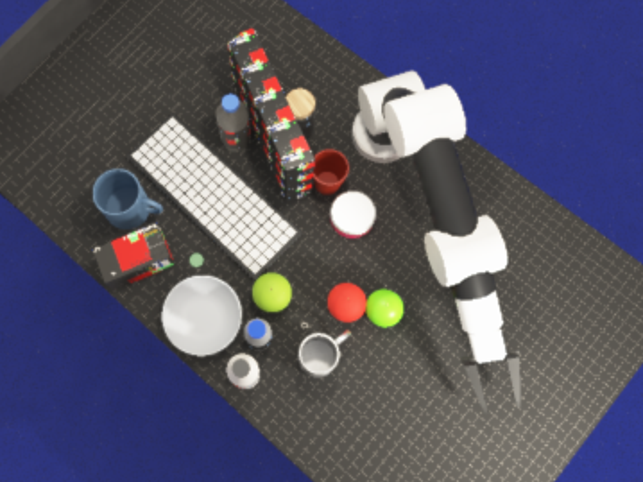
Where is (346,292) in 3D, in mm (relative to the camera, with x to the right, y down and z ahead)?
(43, 91, 1375)

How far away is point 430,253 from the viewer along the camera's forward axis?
1.270 metres

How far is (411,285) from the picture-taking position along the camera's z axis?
56.96 inches

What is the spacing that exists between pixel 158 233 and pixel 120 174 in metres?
0.135

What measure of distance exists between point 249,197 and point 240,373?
0.359m

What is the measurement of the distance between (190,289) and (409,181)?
465 millimetres

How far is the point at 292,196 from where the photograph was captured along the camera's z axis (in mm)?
1447

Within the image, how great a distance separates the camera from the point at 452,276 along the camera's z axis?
48.11 inches

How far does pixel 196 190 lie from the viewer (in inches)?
57.28

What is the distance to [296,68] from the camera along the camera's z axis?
5.054 feet

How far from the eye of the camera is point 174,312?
139.7 centimetres

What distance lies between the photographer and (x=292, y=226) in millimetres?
1448

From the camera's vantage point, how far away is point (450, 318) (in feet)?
4.713

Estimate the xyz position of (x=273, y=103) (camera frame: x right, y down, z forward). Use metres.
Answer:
(-0.083, -0.239, 1.312)

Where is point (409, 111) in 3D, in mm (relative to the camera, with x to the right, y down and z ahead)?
(133, -197, 1179)
